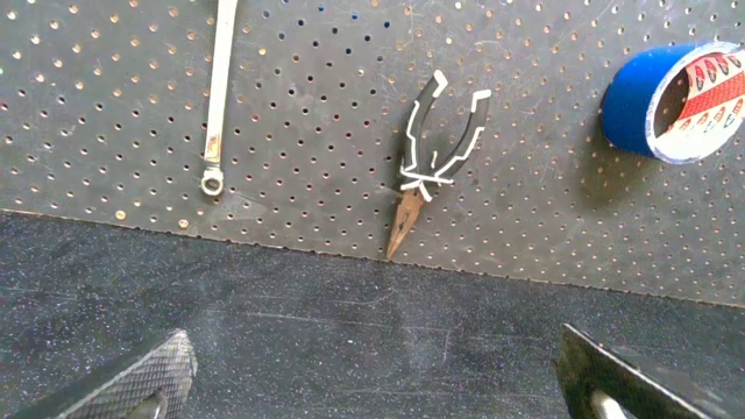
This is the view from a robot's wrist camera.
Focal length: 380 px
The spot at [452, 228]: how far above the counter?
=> ~46 millimetres
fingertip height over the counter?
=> ~151 millimetres
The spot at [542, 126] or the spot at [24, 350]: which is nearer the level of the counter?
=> the spot at [24, 350]
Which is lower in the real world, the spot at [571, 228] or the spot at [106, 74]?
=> the spot at [571, 228]
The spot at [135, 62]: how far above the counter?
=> ~140 millimetres
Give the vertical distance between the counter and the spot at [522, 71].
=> ~196 millimetres
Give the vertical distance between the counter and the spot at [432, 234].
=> ~37 millimetres
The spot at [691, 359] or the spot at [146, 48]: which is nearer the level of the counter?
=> the spot at [691, 359]
